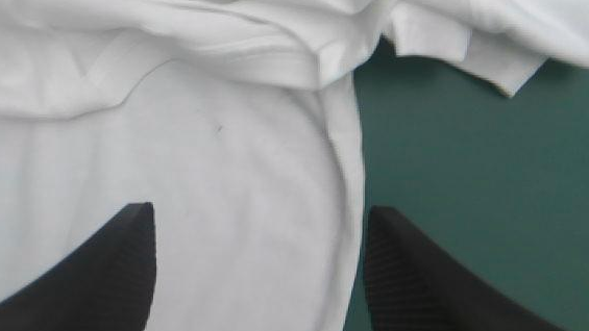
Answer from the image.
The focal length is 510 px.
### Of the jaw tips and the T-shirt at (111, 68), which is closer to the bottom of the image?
the jaw tips

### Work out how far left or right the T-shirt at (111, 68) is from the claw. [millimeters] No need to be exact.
84 to the left

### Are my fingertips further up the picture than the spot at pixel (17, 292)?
yes

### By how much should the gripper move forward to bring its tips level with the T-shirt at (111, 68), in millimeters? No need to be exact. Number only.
181

